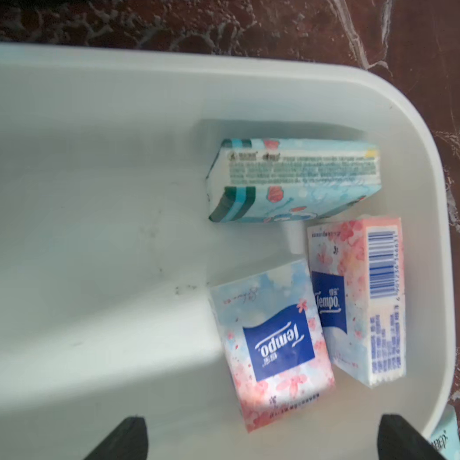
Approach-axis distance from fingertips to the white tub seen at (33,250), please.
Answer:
Roughly 6.5 centimetres ahead of the tips.
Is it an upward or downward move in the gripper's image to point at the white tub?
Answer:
Up from the camera's view.
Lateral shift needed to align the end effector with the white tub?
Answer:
Estimate: 10.9 centimetres left.
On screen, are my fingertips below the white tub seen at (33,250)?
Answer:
Yes.
